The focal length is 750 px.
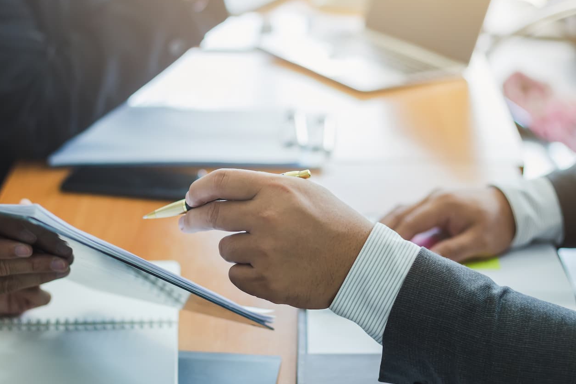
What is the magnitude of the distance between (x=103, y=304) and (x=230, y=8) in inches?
43.7

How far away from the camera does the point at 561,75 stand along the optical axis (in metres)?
2.14

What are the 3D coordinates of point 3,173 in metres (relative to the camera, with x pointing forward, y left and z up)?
(1.32, 0.51, 0.03)

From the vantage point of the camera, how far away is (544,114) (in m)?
2.10

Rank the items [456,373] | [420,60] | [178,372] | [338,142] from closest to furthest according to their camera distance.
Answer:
1. [456,373]
2. [178,372]
3. [338,142]
4. [420,60]

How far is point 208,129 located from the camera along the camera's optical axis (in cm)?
134

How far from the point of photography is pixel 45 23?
1406mm

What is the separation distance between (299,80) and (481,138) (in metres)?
0.41

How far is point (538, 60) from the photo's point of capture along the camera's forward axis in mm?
2250

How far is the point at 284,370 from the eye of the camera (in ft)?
2.78

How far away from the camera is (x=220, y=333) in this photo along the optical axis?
907 millimetres

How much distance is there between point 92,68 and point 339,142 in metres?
0.48

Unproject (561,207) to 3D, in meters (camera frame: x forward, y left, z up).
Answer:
(1.08, -0.39, -0.02)

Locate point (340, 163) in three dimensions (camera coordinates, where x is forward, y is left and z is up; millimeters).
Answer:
(1288, -90, 48)

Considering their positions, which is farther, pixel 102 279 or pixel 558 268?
pixel 558 268

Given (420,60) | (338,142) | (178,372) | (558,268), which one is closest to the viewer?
(178,372)

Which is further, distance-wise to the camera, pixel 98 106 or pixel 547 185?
pixel 98 106

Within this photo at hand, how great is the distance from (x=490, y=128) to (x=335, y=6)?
0.66 meters

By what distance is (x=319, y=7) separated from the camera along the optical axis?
191 cm

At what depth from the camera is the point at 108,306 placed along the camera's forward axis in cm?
93

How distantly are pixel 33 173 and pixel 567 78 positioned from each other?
1521mm

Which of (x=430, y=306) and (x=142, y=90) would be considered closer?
(x=430, y=306)

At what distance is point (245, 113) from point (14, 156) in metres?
0.42
